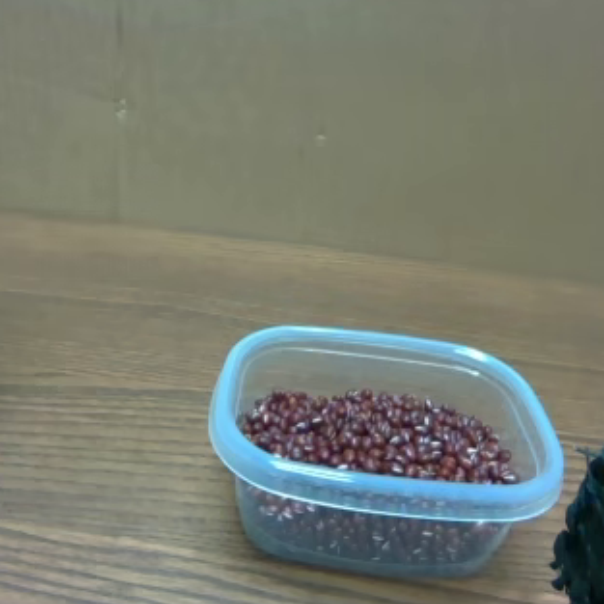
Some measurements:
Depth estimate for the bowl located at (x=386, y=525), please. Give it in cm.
26cm

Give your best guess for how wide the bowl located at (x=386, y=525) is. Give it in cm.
15cm

